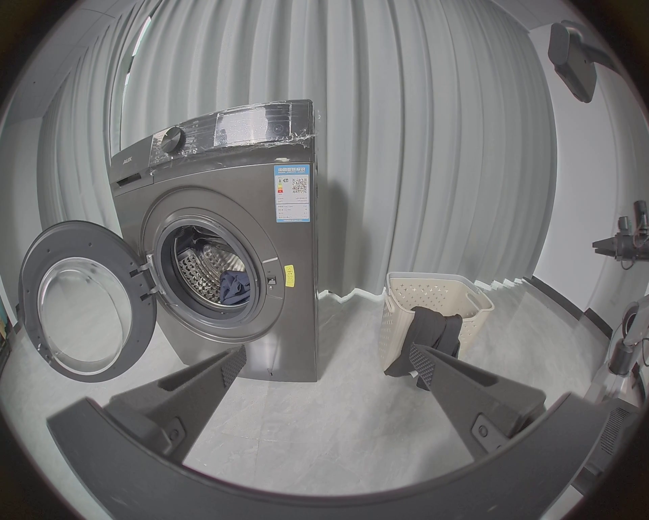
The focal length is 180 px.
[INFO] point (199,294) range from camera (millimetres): 511
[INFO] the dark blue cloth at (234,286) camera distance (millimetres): 587
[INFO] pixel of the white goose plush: Not found
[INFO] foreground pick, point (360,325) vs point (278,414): point (278,414)
